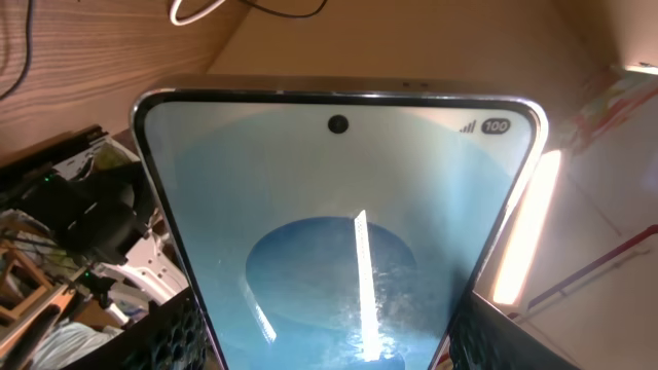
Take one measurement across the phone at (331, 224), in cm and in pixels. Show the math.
True size ≈ 7.1 cm
Edge pixels: (168, 222), (501, 227)
Size in pixels = √((501 − 168)² + (227 − 222)²) = 333 px
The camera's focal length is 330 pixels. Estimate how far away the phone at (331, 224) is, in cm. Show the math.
Distance = focal length × true size / size in pixels = 330 × 7.1 / 333 = 7.0 cm
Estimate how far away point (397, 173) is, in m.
0.06
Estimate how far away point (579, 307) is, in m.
2.72
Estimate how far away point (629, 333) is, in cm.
249.7
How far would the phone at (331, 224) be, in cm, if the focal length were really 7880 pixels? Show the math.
Distance = focal length × true size / size in pixels = 7880 × 7.1 / 333 = 168.0 cm
